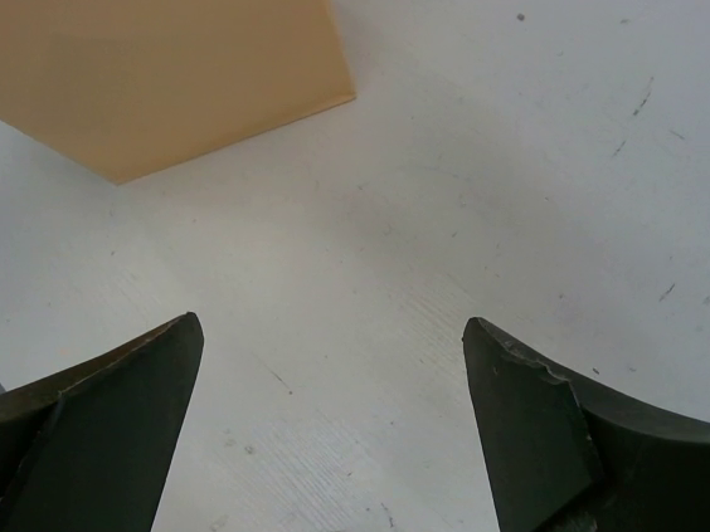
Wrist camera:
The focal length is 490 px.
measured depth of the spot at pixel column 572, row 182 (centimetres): 34
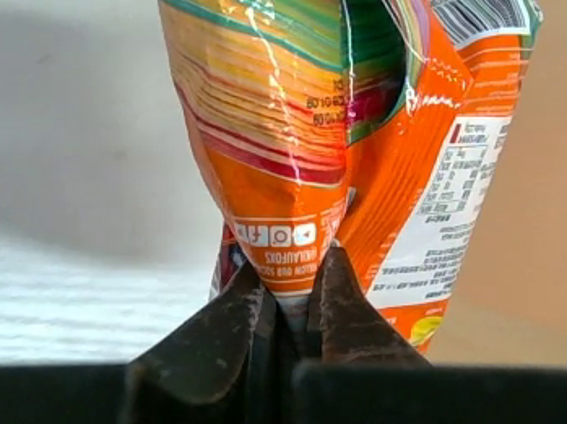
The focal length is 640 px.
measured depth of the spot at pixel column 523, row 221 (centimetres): 26
